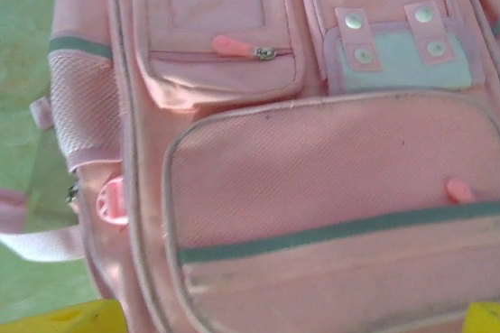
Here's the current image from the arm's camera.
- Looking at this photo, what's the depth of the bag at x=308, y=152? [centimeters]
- Around 23.0cm.
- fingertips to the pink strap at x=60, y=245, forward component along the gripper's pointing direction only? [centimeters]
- I'd say 12.0cm.
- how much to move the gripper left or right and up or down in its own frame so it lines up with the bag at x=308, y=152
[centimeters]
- The gripper should go 0.9cm right and 2.1cm down.
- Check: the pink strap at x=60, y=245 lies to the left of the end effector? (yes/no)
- yes
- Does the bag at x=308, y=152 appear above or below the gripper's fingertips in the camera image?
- The bag at x=308, y=152 appears above the gripper's fingertips in the camera image.
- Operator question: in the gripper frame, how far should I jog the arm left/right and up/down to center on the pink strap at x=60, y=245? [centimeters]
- It's 16.1cm left and 8.1cm down.
